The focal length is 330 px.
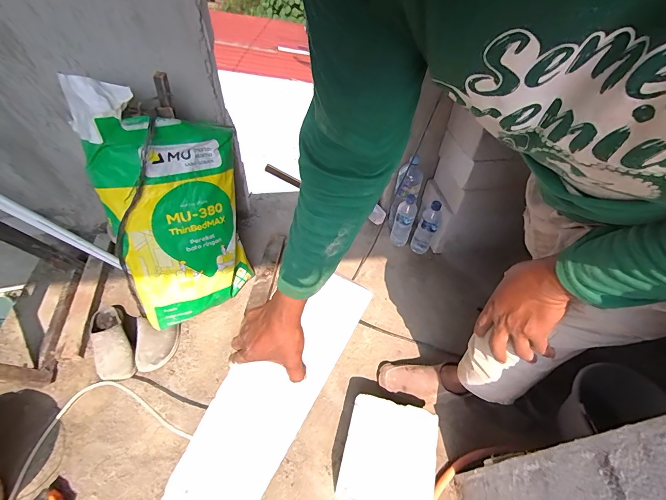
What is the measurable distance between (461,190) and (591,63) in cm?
86.4

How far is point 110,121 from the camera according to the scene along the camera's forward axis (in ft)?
2.291

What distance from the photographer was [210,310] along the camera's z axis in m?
1.059

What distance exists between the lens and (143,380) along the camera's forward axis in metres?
0.913

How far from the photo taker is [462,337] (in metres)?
1.068

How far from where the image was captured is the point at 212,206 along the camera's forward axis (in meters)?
0.921

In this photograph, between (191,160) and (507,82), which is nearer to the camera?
(507,82)

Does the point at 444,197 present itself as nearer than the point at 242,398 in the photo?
No

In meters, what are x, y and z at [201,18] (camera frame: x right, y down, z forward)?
(-0.325, -0.573, 0.809)

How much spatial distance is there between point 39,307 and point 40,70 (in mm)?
711

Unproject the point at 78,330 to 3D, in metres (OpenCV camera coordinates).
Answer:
(-0.764, 0.241, 0.980)

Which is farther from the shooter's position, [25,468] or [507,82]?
[25,468]

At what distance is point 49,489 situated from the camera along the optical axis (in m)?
0.735

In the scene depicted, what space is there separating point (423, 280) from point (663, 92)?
1057 mm

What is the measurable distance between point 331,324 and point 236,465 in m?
0.312

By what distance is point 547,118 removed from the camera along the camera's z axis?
0.766 feet

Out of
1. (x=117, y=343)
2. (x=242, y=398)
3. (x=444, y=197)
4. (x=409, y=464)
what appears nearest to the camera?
(x=242, y=398)

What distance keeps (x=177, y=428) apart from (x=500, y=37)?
1.006m

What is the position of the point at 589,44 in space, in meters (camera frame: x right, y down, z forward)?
(0.137, -0.110, 0.174)

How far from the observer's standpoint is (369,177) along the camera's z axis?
15.23 inches

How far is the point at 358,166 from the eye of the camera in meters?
0.373

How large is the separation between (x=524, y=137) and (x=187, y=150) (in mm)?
803

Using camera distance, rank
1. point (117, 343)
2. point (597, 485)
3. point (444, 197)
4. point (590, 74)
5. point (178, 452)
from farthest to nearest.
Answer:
point (444, 197) → point (117, 343) → point (178, 452) → point (597, 485) → point (590, 74)
